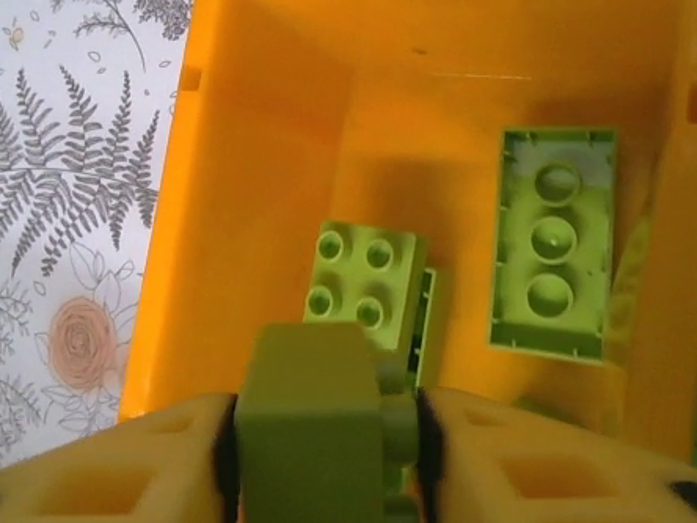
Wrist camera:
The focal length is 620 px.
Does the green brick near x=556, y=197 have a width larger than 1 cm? yes
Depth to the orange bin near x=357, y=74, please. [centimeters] Roughly 21.2 cm.
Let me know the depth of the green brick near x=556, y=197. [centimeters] It's 17.4 cm away.
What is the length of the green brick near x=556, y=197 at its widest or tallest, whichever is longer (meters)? Around 0.063 m, longest side.
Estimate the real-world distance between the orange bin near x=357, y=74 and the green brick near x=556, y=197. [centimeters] I get 7.8 cm.
